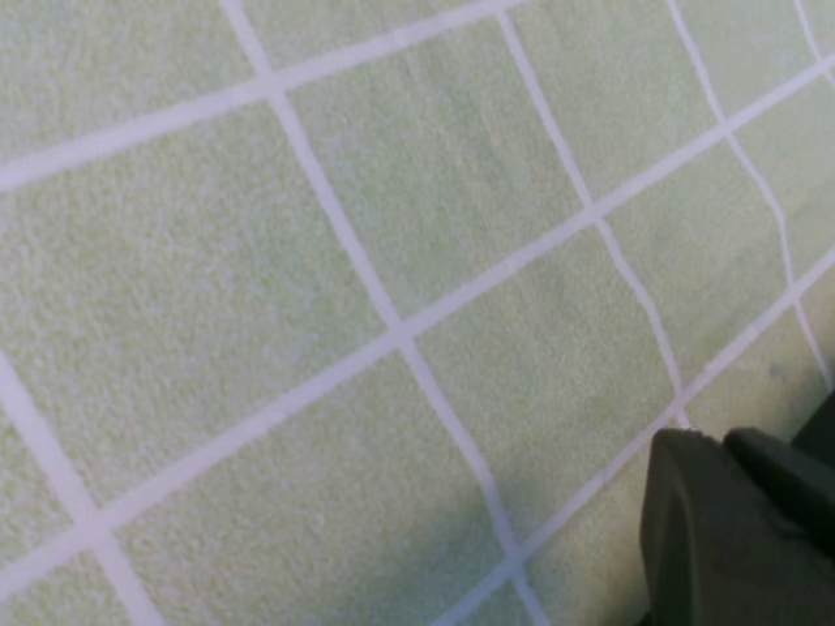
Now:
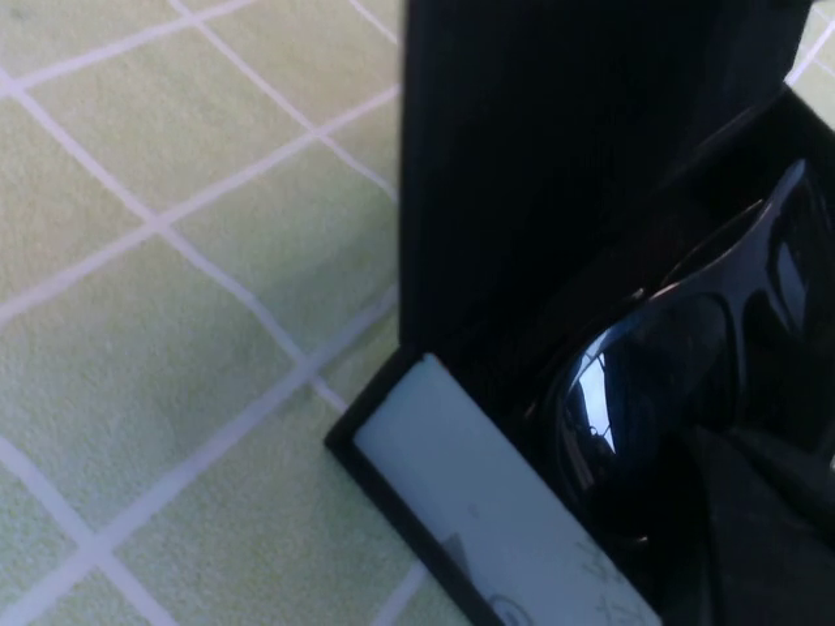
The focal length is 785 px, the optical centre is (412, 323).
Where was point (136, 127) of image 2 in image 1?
[403, 174]
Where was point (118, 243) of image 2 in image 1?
[354, 355]
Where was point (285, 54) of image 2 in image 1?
[584, 78]
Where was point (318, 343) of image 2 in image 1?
[534, 522]
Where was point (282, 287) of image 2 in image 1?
[513, 439]
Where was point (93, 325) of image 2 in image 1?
[308, 478]
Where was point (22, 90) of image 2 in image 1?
[283, 94]
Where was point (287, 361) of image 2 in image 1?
[498, 545]
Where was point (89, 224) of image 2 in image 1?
[327, 323]
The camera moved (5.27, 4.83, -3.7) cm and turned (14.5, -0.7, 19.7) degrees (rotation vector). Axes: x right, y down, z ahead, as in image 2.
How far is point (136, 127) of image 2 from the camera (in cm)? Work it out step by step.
In image 1: (403, 174)
Lens distortion: small
Without the rotation = (403, 174) rotated by (-14.5, 0.7, -19.7) degrees = (397, 381)
Shift in x = 397 - 136 = 261 px
Pixels from centre = 397 - 412 = -15 px
Depth = (focal length · move right - pixels from centre · move ahead) / shift = (785 · 5.27 - (-15) · (-3.7)) / 261 = (4136.95 - 55.5) / 261 = 4081.45 / 261 = 15.6 cm
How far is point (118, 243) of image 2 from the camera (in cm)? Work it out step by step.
In image 1: (354, 355)
Lens distortion: small
Without the rotation = (354, 355) rotated by (-14.5, 0.7, -19.7) degrees = (411, 574)
Shift in y = 574 - 243 = 331 px
Pixels from centre = 574 - 323 = 251 px
Depth = (focal length · move down - pixels from centre · move ahead) / shift = (785 · 4.83 - 251 · (-3.7)) / 331 = (3791.55 - (-928.7)) / 331 = 4720.25 / 331 = 14.3 cm
